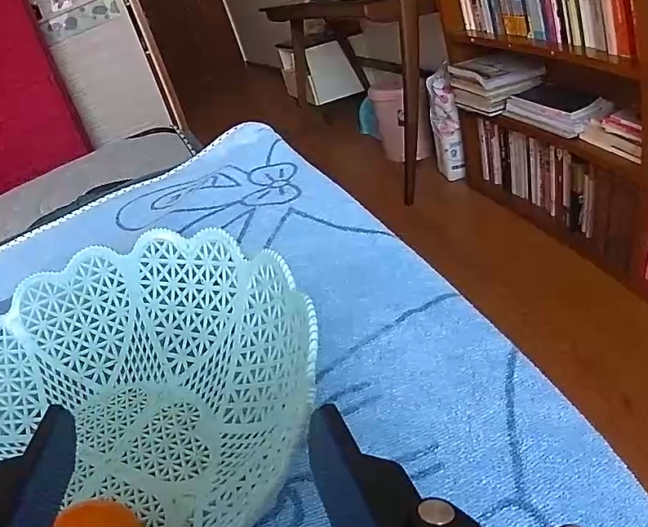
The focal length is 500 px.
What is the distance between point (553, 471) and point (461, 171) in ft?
6.003

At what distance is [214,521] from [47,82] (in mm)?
3025

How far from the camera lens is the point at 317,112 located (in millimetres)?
2869

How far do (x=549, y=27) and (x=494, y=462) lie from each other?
4.615 feet

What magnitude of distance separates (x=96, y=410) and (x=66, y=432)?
145 mm

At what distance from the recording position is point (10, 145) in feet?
8.230

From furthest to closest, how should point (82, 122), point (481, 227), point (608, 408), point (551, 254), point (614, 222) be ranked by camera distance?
1. point (82, 122)
2. point (481, 227)
3. point (551, 254)
4. point (614, 222)
5. point (608, 408)

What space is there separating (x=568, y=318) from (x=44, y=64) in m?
2.863

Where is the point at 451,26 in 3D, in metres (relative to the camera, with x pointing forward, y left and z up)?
(1.542, -0.475, 0.786)

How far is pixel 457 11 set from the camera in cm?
152.0

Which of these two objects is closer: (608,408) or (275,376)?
(275,376)

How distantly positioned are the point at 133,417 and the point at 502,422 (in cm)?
16.8

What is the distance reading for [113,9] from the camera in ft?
9.212

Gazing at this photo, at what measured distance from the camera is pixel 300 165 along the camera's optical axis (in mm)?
418

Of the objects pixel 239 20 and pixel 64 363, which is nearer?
pixel 64 363

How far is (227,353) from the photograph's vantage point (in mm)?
226

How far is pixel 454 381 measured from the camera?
214 mm

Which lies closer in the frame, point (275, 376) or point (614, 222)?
point (275, 376)

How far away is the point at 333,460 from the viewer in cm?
10.0

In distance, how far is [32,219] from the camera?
152.0 centimetres

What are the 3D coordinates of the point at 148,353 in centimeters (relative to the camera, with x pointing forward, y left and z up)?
(24.7, 9.0, -4.7)

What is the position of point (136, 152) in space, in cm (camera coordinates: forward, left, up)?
(187.0, 72.9, 45.3)

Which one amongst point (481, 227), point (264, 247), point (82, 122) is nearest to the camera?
point (264, 247)
